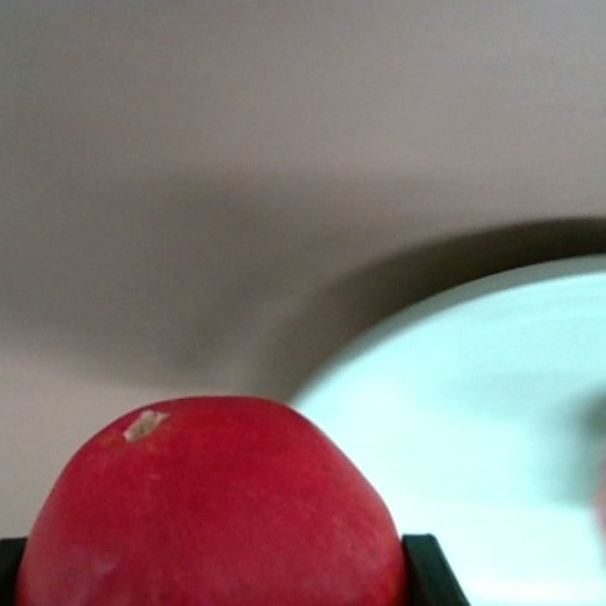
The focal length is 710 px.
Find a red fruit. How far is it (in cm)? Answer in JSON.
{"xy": [213, 574], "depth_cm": 10.9}
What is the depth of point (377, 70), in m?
0.179
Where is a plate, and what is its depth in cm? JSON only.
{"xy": [468, 404], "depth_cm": 24.5}
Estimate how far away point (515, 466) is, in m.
0.264
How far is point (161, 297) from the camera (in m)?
0.239
